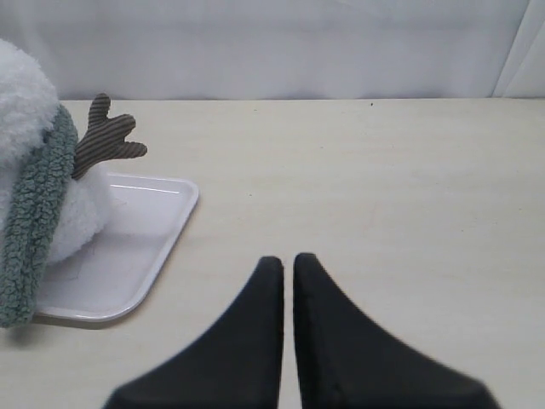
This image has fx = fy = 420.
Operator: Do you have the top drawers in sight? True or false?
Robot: false
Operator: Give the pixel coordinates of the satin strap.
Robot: I can't see the satin strap here.
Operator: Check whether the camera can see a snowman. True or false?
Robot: true
